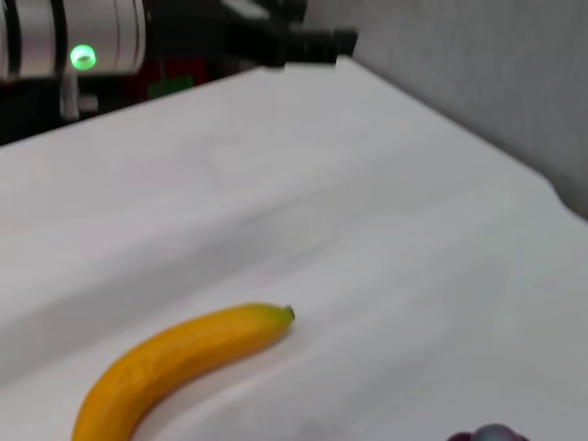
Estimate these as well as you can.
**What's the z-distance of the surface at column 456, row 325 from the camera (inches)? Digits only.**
18.5

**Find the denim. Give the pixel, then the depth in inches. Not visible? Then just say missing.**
missing

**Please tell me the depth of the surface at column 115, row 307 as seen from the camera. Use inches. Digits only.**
19.2

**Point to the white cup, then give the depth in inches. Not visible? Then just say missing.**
missing

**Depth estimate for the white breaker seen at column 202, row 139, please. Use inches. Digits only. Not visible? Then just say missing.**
missing

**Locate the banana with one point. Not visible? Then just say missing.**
column 178, row 362

